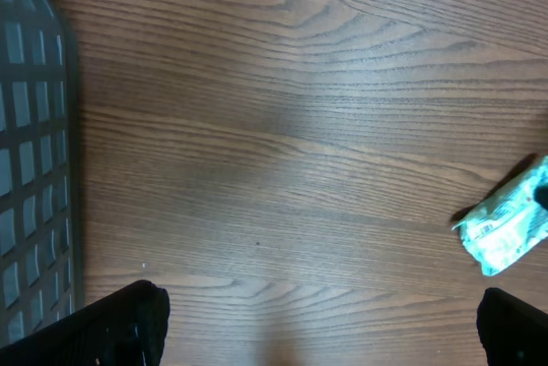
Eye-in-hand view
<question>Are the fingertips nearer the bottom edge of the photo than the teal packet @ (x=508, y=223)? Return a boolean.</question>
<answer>True.</answer>
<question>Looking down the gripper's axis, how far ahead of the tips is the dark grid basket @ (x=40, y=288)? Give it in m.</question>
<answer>0.107 m.</answer>
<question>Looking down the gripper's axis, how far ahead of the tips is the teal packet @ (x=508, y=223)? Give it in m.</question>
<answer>0.226 m.</answer>
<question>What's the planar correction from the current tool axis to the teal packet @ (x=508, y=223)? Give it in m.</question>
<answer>Right 0.200 m, down 0.120 m.</answer>
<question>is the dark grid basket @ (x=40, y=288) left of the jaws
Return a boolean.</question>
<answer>True</answer>
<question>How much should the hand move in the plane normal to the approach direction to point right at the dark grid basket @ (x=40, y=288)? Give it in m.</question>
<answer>Left 0.203 m, down 0.099 m.</answer>
